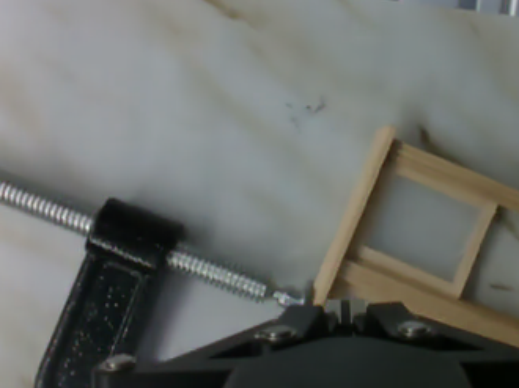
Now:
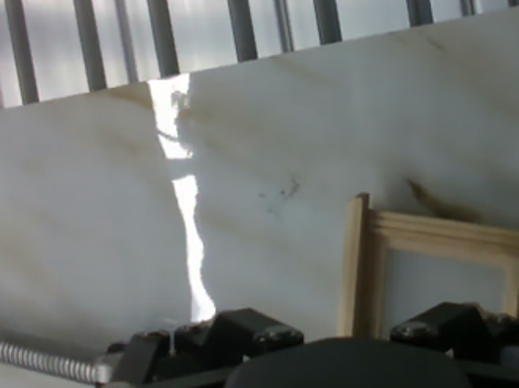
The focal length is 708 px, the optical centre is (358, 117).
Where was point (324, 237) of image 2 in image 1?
[334, 154]
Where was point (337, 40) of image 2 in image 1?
out of view
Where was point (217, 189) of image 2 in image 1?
[247, 88]
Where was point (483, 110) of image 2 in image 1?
[494, 88]
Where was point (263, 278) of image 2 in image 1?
[267, 175]
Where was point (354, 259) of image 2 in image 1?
[372, 174]
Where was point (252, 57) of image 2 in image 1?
out of view
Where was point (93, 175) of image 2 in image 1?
[125, 43]
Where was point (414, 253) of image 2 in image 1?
[408, 183]
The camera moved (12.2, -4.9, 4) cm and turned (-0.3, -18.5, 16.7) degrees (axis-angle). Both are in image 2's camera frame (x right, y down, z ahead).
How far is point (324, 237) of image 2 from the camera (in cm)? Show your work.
Same point in image 1: (334, 154)
Lens distortion: small
Without the rotation = (334, 154) rotated by (0.3, 18.5, -16.7) degrees = (577, 123)
Disparity in x = 577 − 324 = 253 px
Pixels from centre = 577 − 358 = 219 px
Depth = (focal length × move right − pixels from centre × move ahead) ÷ disparity = (708 × 12.2 − 219 × 4) ÷ 253 = (8637.6 − 876) ÷ 253 = 7761.6 ÷ 253 = 30.7 cm
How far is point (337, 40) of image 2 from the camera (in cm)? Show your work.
Same point in image 1: out of view, so can't triangulate
Depth by eye ≈ 30.2 cm
